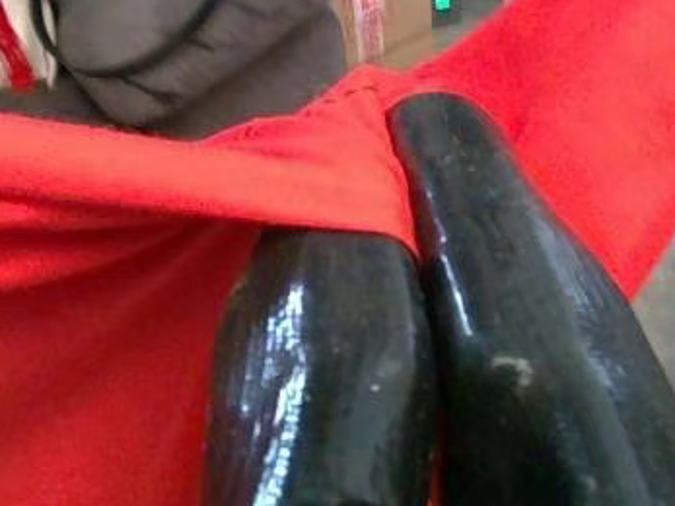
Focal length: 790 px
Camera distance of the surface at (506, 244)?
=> About 6.3cm.
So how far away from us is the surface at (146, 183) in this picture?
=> About 6.2cm.
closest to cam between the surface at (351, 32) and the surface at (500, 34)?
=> The surface at (500, 34).
